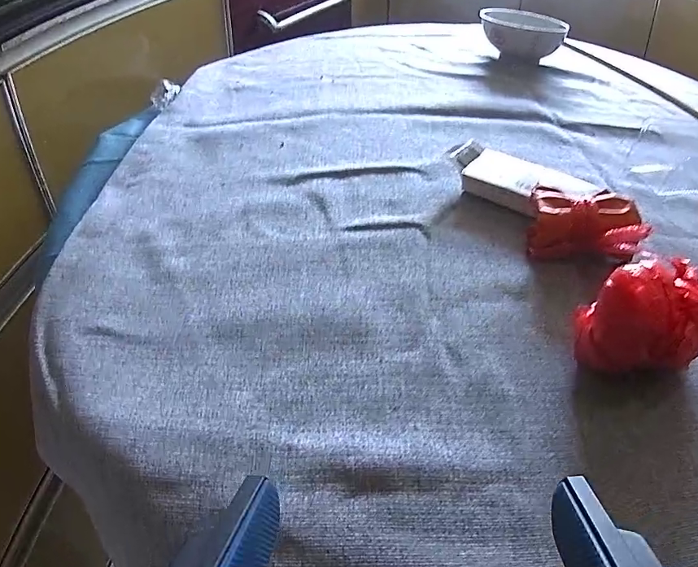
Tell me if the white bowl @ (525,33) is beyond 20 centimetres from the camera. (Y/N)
Y

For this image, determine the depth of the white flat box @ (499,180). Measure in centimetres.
It's 31.1 centimetres away.

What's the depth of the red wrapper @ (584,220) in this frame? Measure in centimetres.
26.1 centimetres.

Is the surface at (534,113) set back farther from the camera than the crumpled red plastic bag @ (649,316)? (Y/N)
Y

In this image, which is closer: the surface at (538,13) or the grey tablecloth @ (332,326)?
The grey tablecloth @ (332,326).

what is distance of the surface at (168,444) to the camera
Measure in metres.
I'd estimate 0.195 metres.

